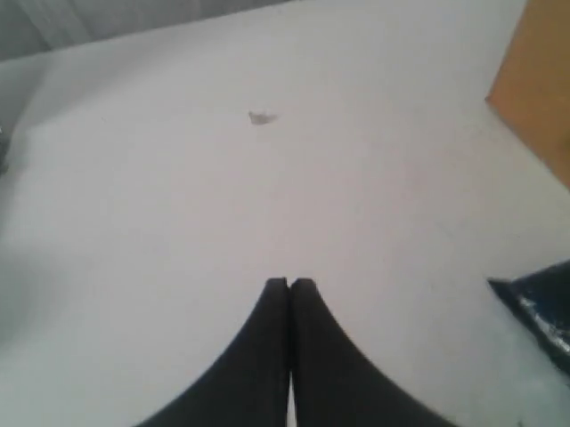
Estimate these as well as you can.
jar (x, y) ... not found
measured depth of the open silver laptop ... can't see any open silver laptop
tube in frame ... nope
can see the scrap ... yep
